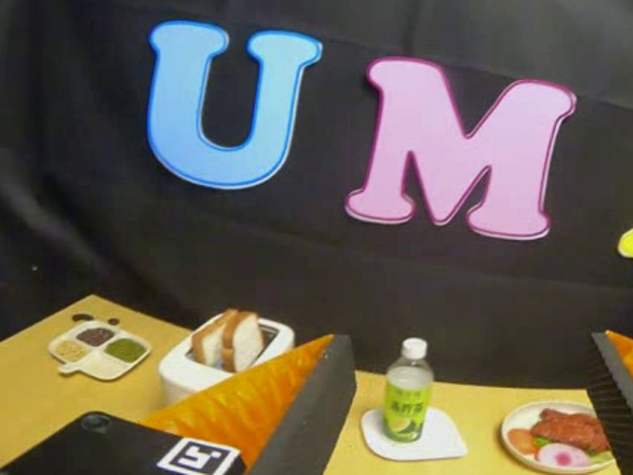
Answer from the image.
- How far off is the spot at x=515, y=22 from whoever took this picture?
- 648mm
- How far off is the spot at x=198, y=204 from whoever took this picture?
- 878mm
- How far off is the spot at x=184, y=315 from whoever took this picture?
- 973mm
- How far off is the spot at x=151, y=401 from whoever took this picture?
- 704mm
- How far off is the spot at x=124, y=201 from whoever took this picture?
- 920mm
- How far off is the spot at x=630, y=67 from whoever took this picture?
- 624mm
